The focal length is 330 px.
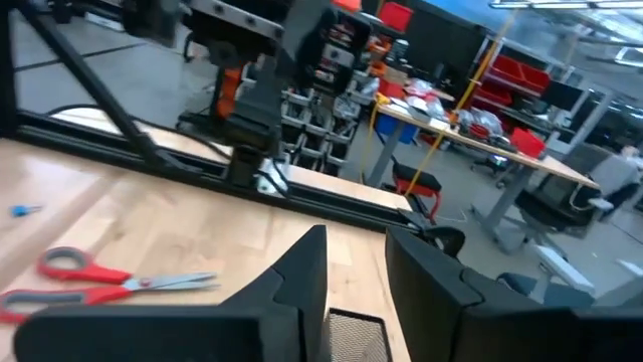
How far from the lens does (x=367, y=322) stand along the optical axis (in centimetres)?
28.4

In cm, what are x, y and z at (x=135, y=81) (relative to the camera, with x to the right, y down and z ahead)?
(-175.3, -93.6, 299.7)

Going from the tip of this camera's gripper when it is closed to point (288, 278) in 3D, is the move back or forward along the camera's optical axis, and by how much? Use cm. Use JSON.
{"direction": "back", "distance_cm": 4.1}

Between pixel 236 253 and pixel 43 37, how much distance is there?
15.09 inches

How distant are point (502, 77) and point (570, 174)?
2564 millimetres

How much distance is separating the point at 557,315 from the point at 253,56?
0.745 ft

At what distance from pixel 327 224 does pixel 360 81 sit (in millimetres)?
1627

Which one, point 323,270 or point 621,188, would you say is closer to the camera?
point 323,270

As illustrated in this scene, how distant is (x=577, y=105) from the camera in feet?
12.54

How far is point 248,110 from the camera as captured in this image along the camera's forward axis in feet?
1.64

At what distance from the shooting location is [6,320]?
0.910 feet

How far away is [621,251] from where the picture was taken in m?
3.22

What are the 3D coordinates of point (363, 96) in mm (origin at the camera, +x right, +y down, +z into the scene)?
(249, -540, 2027)

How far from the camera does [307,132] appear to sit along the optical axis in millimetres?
2167

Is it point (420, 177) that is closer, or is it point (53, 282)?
point (53, 282)

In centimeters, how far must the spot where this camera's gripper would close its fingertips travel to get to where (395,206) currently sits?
63.0

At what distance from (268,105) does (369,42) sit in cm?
29.6

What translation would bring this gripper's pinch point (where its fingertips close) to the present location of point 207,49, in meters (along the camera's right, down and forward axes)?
(-0.088, -0.107, 0.106)

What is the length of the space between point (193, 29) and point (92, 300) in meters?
0.28

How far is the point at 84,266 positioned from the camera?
34.0 cm

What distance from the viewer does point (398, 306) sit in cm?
9.1

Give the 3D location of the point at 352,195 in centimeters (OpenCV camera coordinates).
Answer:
(6.1, 2.7, 68.7)

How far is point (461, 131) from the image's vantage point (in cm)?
229.9

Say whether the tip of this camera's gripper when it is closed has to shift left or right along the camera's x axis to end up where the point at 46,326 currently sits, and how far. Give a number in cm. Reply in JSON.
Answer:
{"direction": "left", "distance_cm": 4.0}

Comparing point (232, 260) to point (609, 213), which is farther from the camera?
point (609, 213)

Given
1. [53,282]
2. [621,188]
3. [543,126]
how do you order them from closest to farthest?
1. [53,282]
2. [621,188]
3. [543,126]

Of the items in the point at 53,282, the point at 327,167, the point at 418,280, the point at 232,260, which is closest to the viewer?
the point at 418,280
